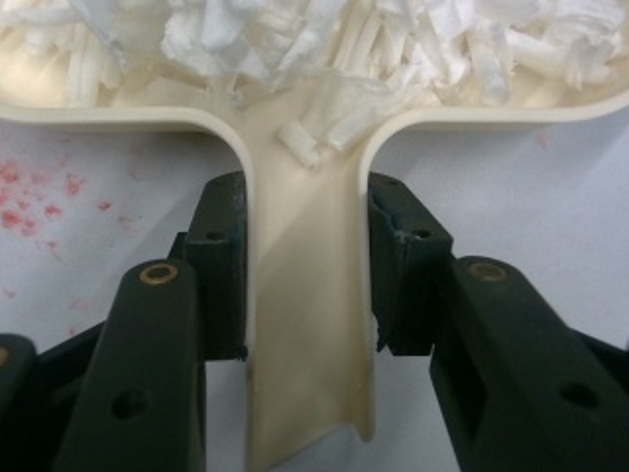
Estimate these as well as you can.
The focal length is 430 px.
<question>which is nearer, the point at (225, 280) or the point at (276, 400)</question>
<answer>point at (225, 280)</answer>
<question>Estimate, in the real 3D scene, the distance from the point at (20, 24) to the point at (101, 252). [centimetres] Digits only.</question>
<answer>5.4</answer>
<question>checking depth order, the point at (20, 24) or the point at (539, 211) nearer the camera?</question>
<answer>point at (20, 24)</answer>
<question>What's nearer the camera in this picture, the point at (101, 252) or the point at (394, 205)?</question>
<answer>point at (394, 205)</answer>
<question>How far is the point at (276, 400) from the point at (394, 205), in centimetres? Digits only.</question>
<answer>4.8</answer>
